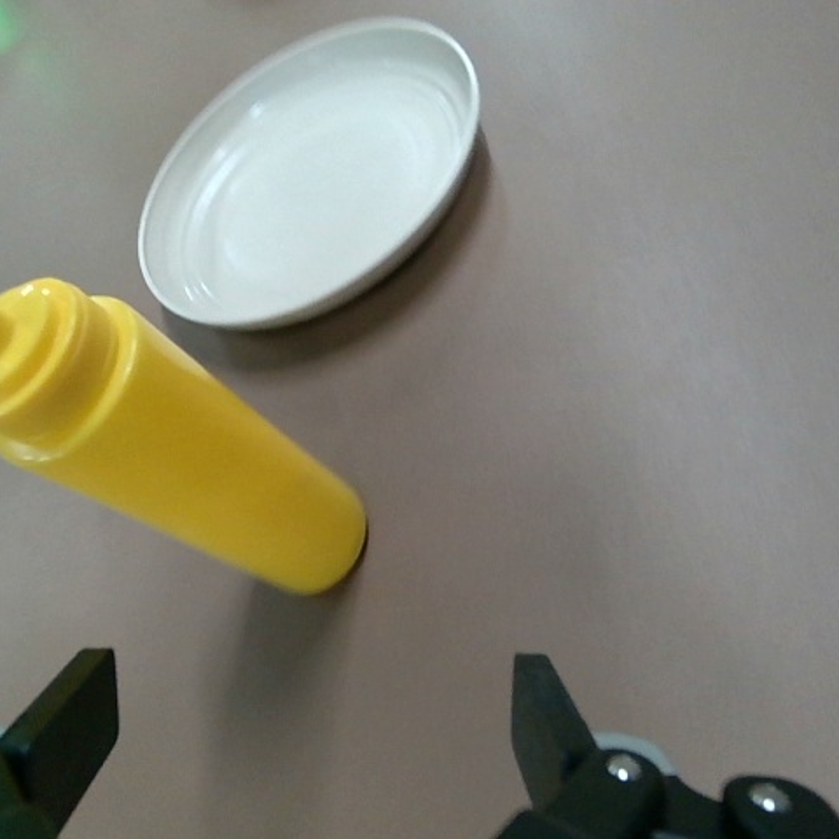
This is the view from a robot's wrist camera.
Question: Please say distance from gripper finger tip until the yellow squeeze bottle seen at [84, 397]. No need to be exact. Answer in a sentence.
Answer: The yellow squeeze bottle seen at [84, 397] is located 3 in from the end effector's fingertips.

